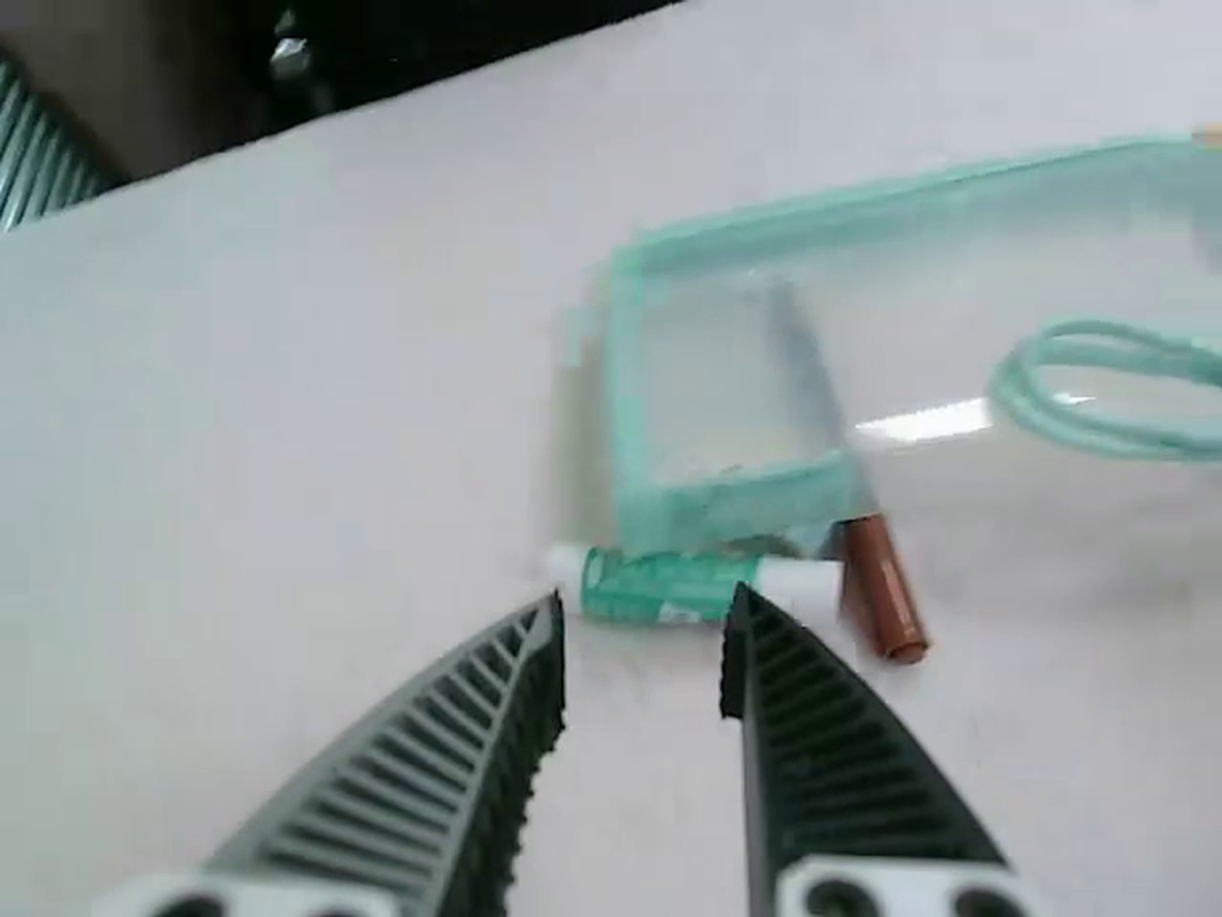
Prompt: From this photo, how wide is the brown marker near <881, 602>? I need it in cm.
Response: 1.7 centimeters.

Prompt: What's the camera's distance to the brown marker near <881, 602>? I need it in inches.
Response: 8.9 inches.

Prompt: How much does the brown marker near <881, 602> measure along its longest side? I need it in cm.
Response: 4.0 centimeters.

